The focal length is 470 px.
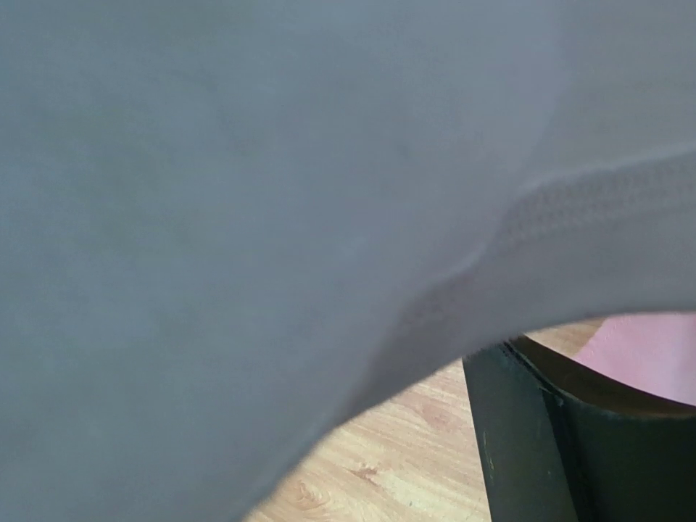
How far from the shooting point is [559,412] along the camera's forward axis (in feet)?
0.24

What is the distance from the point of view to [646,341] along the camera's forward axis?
0.731 feet

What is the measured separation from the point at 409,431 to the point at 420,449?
0.01 m

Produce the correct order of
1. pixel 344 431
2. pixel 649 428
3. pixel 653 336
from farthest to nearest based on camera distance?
pixel 344 431
pixel 653 336
pixel 649 428

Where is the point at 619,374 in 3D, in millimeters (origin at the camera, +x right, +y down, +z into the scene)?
(135, 56, 227)

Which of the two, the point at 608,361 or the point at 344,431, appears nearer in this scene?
the point at 608,361

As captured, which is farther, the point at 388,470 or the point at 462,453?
the point at 388,470

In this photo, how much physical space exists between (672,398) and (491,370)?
166 mm

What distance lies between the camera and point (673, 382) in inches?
8.55

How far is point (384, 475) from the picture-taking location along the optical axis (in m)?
0.32

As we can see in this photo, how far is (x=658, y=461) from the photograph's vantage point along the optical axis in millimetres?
49

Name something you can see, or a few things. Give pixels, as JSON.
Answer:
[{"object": "white T-shirt", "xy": [230, 217]}]

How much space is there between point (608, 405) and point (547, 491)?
20 millimetres

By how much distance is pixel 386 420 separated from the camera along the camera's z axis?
314 millimetres

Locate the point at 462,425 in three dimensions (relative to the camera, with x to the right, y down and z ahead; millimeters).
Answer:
(69, 99, 281)

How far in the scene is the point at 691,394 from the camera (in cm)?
21.4

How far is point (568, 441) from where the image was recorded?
69 mm

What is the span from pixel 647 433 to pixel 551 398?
2.6 centimetres
